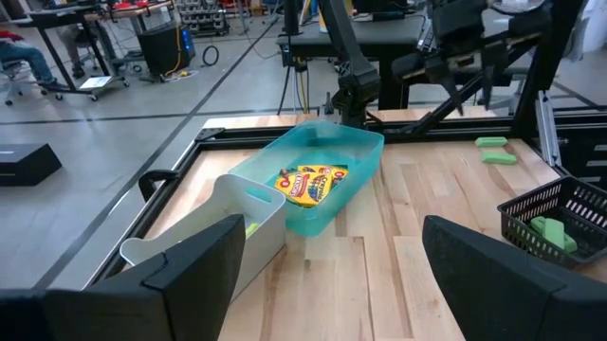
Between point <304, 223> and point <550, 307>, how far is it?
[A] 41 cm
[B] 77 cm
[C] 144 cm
[A]
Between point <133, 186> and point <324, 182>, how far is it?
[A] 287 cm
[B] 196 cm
[B]
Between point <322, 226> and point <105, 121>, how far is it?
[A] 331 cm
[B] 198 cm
[A]
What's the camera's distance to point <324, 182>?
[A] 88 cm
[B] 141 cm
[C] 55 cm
[C]
